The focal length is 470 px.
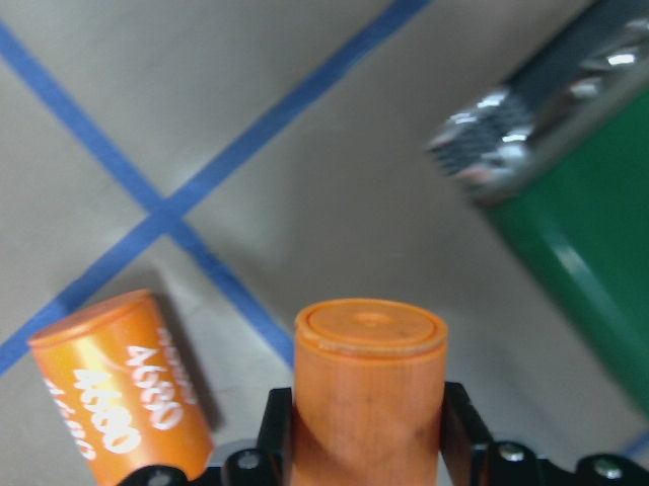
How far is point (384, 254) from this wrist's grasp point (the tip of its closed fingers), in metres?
0.076

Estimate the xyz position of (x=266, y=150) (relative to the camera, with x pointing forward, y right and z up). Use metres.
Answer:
(0.203, -0.026, 0.041)

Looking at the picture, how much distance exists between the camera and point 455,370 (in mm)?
222

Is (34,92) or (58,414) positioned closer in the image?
(34,92)

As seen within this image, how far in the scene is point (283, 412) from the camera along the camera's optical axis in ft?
0.453

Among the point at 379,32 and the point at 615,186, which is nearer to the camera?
the point at 615,186

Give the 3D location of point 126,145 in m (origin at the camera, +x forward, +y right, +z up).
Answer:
(0.200, -0.085, 0.042)

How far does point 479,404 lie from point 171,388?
14.1 centimetres

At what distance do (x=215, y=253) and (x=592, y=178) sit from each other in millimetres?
148

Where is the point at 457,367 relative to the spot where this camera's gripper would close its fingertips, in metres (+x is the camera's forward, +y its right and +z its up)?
(0.062, 0.049, 0.000)

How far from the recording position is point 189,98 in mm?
198

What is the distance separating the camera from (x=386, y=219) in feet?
0.689

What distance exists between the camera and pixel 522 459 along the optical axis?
10.8cm

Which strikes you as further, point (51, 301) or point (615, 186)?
point (51, 301)

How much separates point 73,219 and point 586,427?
258 mm

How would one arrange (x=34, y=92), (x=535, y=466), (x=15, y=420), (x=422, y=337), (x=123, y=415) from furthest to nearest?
(x=15, y=420) > (x=34, y=92) > (x=123, y=415) > (x=422, y=337) > (x=535, y=466)

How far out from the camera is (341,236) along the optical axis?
0.211 metres

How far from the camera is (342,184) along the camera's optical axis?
0.207 metres

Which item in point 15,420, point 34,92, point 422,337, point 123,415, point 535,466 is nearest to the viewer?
point 535,466

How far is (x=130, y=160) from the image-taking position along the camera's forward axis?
0.201m

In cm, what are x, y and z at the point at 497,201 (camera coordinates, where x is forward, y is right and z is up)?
(14.2, 5.1, 1.3)

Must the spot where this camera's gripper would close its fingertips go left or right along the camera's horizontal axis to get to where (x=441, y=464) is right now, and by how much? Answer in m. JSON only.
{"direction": "right", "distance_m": 0.034}

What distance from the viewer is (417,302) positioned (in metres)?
0.216

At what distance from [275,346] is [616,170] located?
15.2cm

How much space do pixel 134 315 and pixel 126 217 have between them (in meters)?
0.049

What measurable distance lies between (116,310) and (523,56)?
0.197 meters

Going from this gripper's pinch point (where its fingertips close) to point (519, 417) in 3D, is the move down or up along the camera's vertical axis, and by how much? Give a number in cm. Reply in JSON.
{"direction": "down", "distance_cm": 2.6}
